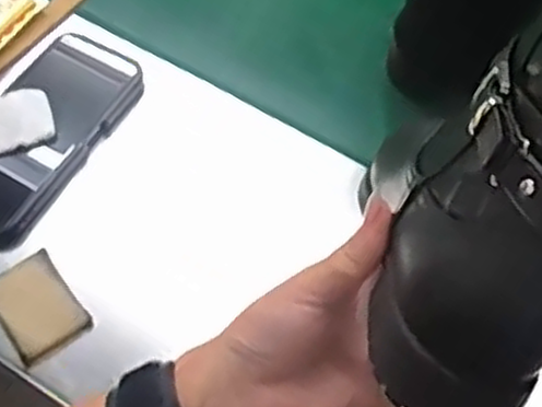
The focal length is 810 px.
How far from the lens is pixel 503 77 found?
306 mm

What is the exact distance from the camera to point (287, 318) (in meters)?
0.375

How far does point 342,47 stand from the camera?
1.421 m

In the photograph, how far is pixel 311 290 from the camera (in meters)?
0.373

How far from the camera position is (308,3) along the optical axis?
1.384m

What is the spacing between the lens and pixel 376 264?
362mm

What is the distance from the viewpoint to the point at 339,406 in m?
0.382

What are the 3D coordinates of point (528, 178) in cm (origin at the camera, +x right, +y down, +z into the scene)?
(8.6, -0.9, 27.0)

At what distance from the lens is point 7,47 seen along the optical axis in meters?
0.610

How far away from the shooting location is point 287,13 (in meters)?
1.385
